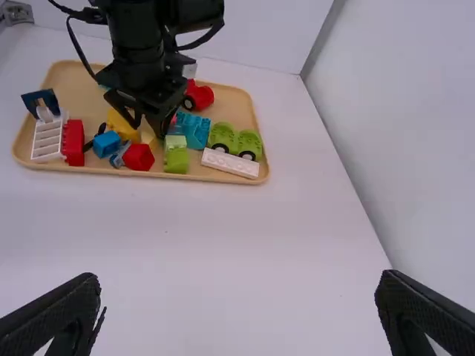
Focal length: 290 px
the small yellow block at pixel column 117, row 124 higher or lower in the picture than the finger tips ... Higher
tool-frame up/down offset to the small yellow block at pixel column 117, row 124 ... 4.2 cm down
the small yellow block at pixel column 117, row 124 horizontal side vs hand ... Left
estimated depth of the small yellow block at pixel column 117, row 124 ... 44.2 cm
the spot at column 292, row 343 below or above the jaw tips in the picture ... Below
